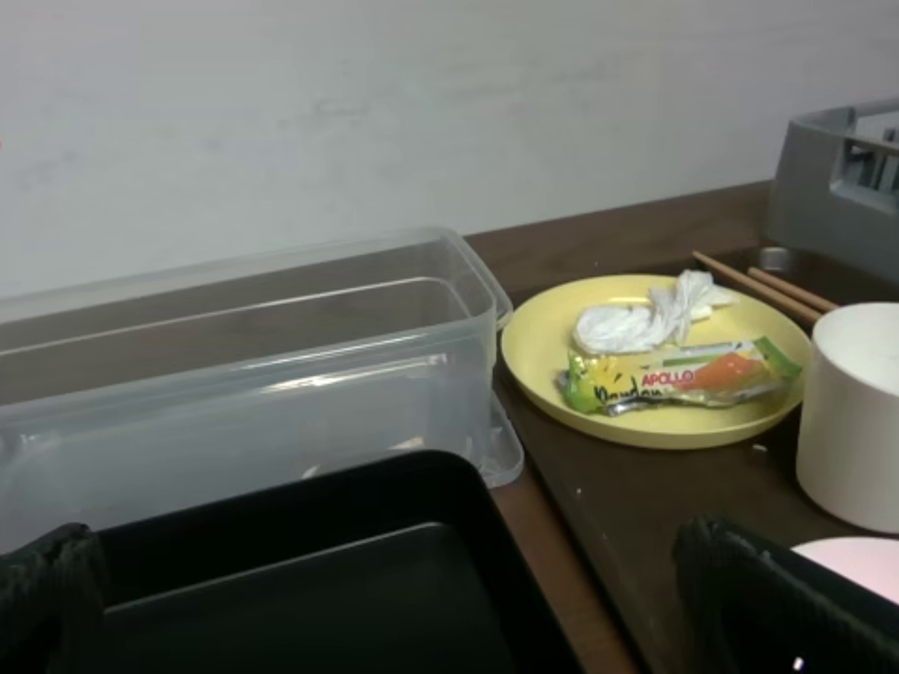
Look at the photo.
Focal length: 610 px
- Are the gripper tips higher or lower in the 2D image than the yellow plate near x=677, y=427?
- lower
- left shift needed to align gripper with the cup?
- no
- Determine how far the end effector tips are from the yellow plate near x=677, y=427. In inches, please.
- 11.8 inches
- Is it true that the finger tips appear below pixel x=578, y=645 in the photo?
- no
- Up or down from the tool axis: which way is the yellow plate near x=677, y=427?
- down
